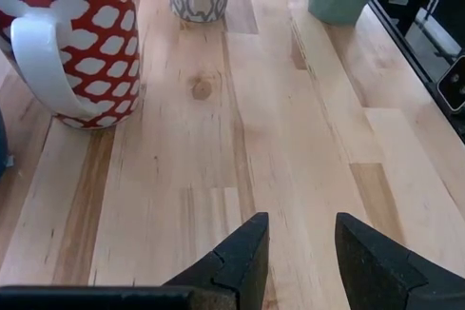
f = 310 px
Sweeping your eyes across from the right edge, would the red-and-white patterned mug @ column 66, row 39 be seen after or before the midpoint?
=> After
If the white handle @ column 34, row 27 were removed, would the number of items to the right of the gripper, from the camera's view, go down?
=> No
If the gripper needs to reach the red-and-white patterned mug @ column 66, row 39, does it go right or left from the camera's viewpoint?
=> Left
